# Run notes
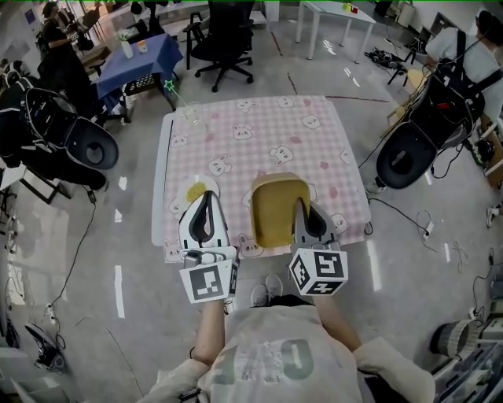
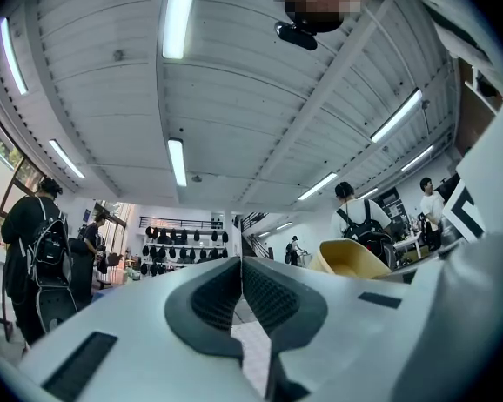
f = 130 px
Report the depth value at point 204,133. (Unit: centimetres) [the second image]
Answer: 189 centimeters
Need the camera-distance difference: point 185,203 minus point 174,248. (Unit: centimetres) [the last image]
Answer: 117 centimeters
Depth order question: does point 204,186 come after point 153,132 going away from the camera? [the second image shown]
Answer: yes
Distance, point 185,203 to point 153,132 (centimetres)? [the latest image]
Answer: 263 centimeters
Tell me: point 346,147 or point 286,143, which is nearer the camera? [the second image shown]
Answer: point 286,143
